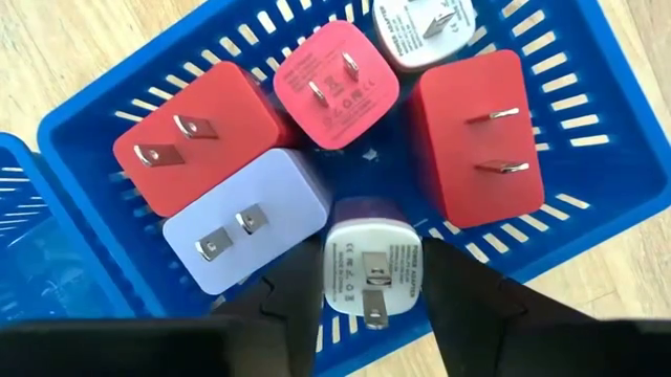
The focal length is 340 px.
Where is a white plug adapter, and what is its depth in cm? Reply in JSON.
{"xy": [369, 274], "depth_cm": 9.8}
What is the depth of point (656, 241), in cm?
14.8
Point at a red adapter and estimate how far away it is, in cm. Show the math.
Pixel: (477, 136)
Edge pixels: (459, 61), (489, 222)
Span in the image = √((489 - 459)² + (222 - 61)²) = 164 px
Physical span ≈ 4.6 cm
Distance from the camera = focal length · physical span / span in the image = 340 · 4.6 / 164 = 9.5 cm
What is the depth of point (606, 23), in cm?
8.7
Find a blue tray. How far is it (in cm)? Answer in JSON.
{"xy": [85, 125], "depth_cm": 10.3}
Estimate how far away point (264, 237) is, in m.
0.101
